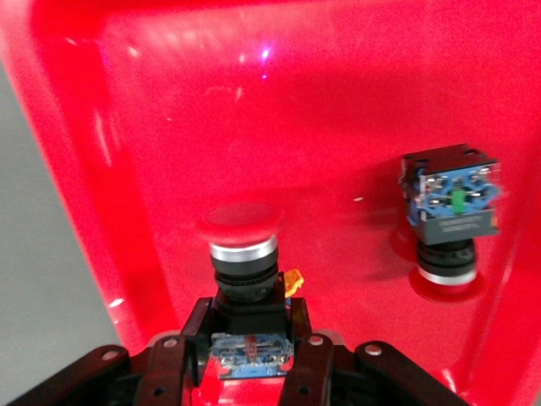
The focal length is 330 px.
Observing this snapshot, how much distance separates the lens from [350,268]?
206 mm

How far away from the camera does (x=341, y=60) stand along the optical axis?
152 millimetres

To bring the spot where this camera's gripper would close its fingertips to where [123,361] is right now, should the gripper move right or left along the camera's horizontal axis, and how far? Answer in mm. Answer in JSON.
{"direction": "left", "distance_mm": 39}

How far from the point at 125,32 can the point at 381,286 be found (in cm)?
20.1

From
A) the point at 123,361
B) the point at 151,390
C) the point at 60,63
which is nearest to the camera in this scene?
the point at 151,390

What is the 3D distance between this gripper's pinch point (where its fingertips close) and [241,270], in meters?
0.046

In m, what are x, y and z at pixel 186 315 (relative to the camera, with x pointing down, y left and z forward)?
(0.076, 0.060, 0.227)

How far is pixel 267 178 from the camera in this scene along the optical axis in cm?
17.9

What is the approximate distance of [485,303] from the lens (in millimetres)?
220

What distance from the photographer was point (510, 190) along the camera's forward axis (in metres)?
0.182

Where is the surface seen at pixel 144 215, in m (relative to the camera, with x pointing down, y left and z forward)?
(0.005, 0.075, 0.189)

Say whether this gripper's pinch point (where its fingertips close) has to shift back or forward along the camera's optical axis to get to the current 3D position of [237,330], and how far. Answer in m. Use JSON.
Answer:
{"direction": "back", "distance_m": 0.024}

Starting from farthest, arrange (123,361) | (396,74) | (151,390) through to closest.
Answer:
(396,74) > (123,361) > (151,390)

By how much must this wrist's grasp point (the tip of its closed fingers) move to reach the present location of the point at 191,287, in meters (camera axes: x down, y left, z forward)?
(-0.009, 0.043, 0.051)

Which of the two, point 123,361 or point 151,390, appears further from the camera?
point 123,361

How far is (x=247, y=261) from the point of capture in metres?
0.135

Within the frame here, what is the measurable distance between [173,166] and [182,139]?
0.016 m

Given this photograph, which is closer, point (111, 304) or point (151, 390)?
point (151, 390)

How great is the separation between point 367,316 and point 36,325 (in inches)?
9.29

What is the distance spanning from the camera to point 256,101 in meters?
0.161

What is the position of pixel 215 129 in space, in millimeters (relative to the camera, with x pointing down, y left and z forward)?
(-39, 30, 167)

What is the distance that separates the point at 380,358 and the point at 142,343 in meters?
0.154

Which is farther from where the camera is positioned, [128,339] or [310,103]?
[128,339]

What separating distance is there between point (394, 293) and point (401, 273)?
1.7cm

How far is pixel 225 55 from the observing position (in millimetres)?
152

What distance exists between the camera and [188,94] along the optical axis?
0.160 metres

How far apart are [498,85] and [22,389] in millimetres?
393
